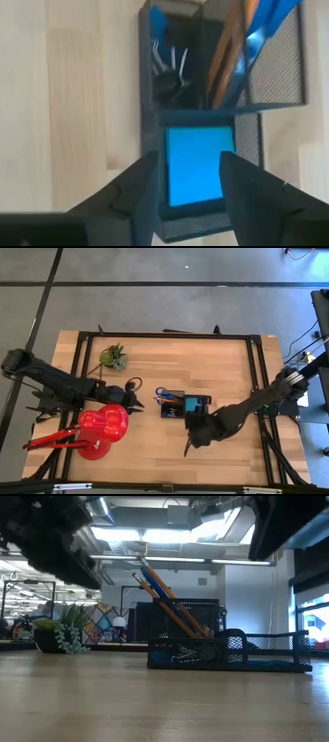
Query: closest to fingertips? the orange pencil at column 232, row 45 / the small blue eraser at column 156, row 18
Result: Between the orange pencil at column 232, row 45 and the small blue eraser at column 156, row 18, the end effector is closest to the orange pencil.
